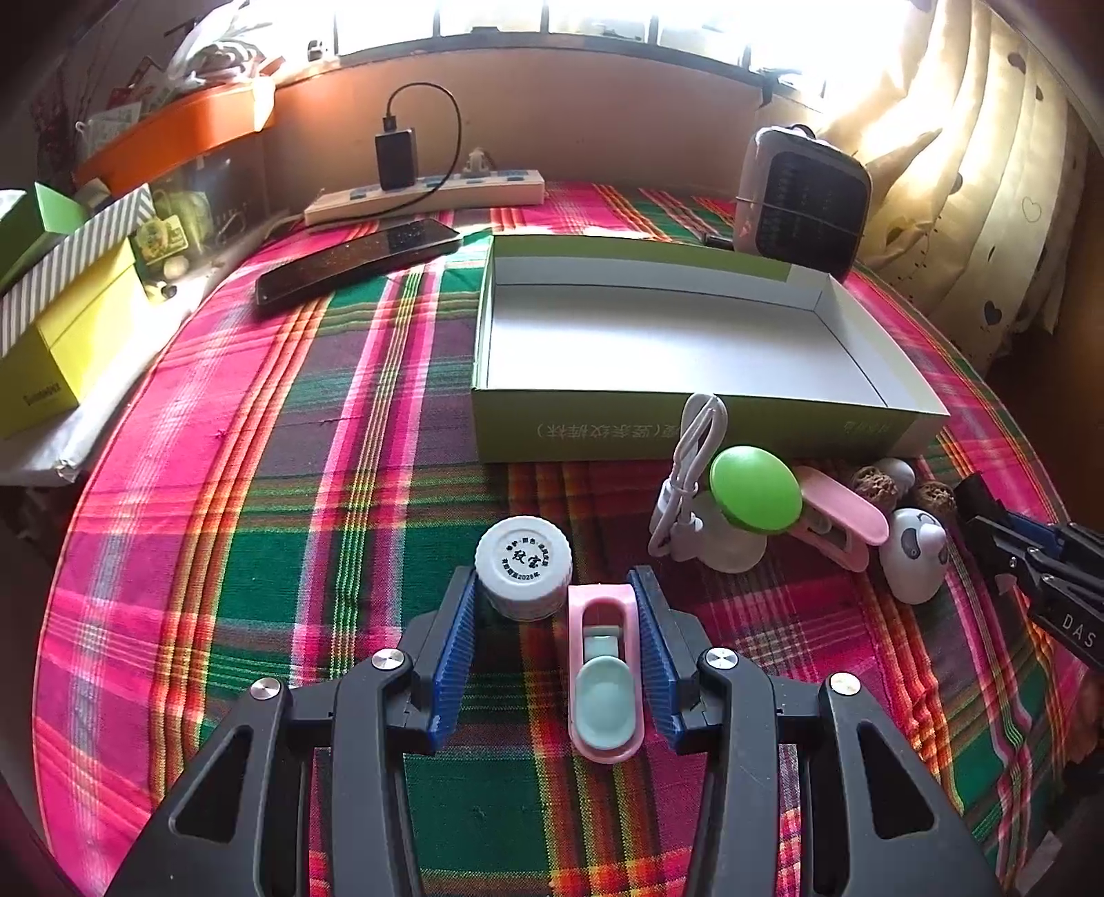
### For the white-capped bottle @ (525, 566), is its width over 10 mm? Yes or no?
Yes

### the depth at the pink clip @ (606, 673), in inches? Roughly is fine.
4 in

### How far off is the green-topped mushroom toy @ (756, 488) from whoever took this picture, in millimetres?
122 mm

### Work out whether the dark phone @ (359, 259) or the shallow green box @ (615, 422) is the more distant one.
The dark phone

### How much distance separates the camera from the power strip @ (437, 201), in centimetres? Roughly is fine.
35 cm

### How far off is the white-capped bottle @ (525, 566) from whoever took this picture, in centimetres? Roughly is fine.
11 cm

